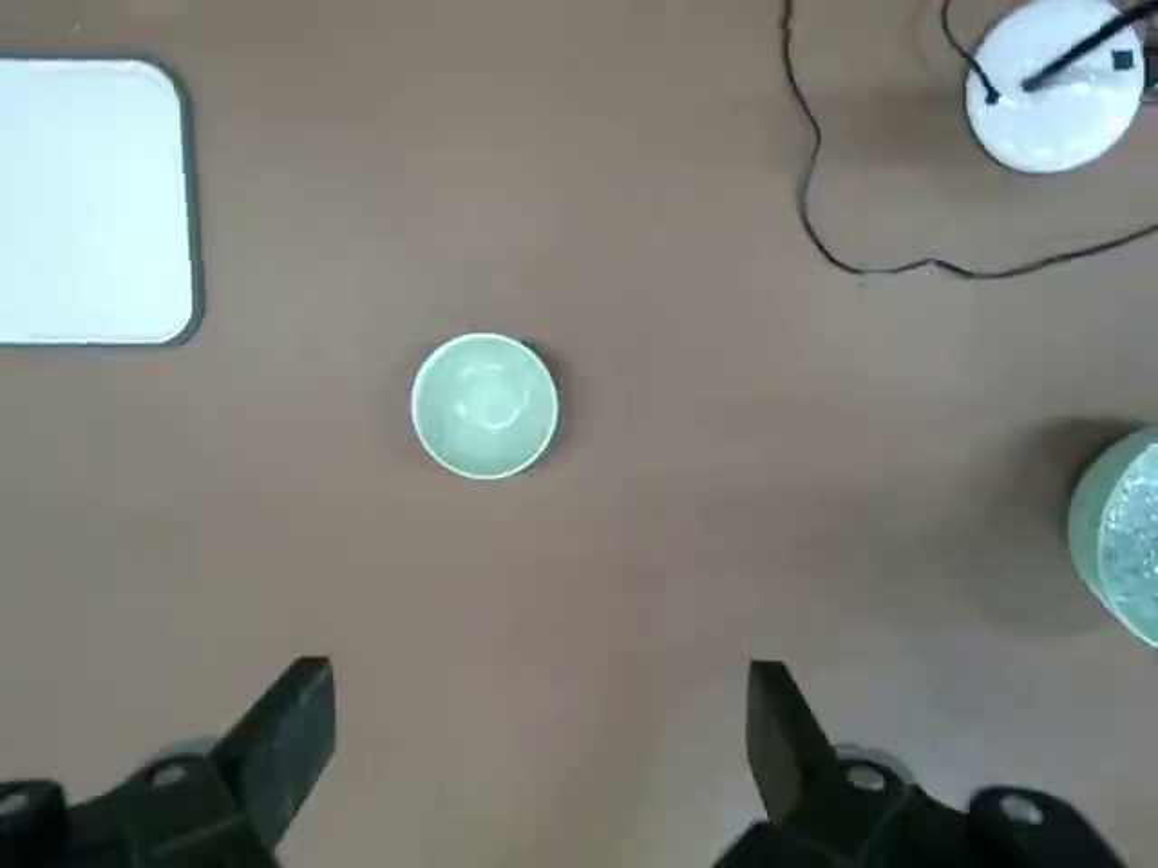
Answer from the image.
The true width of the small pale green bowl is 125 millimetres.
